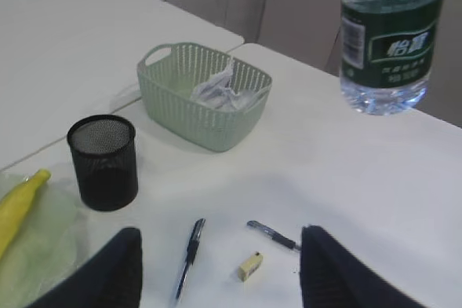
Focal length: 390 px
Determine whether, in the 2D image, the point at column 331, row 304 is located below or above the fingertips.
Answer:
In the 2D image, the point at column 331, row 304 is below the fingertips.
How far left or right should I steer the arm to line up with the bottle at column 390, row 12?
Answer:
The lateral shift required before the jaws line up with the bottle at column 390, row 12 is 109 millimeters to the right.
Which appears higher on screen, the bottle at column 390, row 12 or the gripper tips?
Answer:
In the image, the bottle at column 390, row 12 appears higher than the gripper tips.
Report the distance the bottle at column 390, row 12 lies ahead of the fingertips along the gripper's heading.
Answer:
Measured along the approach axis, the fingertips are short of the bottle at column 390, row 12 by 167 millimeters.
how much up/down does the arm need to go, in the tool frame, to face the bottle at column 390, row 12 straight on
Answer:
From the hand camera's perspective, the bottle at column 390, row 12 is offset from the gripper centerline by 66 millimeters up.
